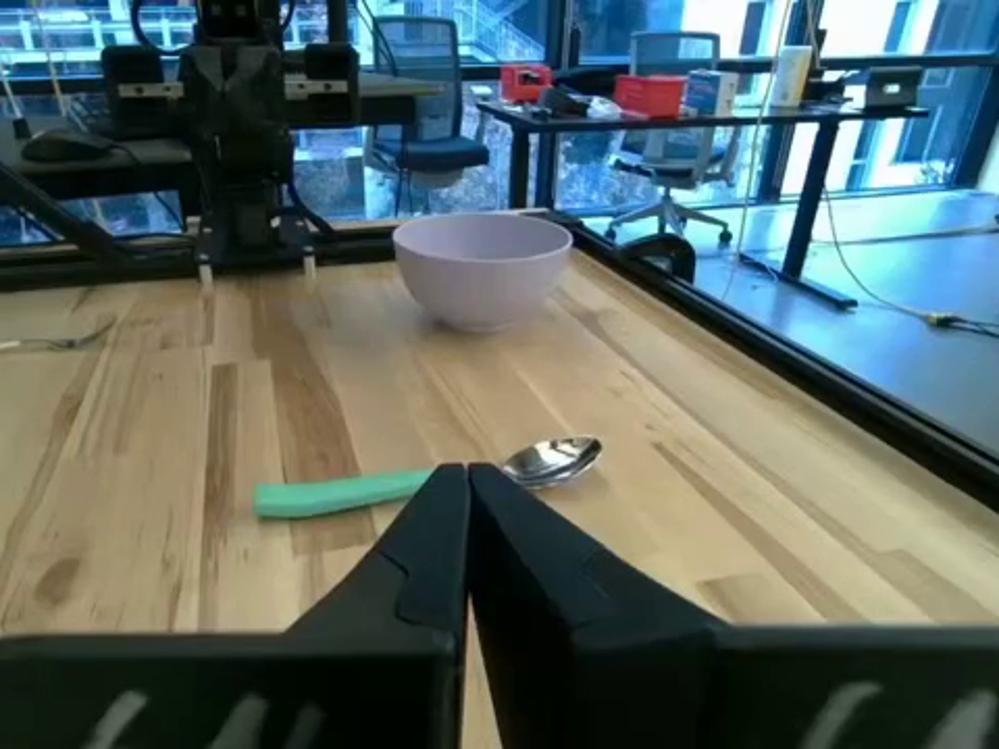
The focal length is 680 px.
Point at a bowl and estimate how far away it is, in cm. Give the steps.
Position in the image: (475, 273)
Edges: (402, 273), (560, 273)
Apparent span = 560 - 402 = 158 px
Real span ≈ 12.6 cm
Distance from the camera = focal length × real span / apparent span = 680 × 12.6 / 158 = 54.2 cm
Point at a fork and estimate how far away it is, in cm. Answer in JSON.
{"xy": [28, 344], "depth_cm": 55.8}
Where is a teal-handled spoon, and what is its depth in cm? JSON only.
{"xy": [550, 460], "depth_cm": 38.1}
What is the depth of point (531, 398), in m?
0.47
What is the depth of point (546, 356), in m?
0.53
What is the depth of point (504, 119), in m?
2.62
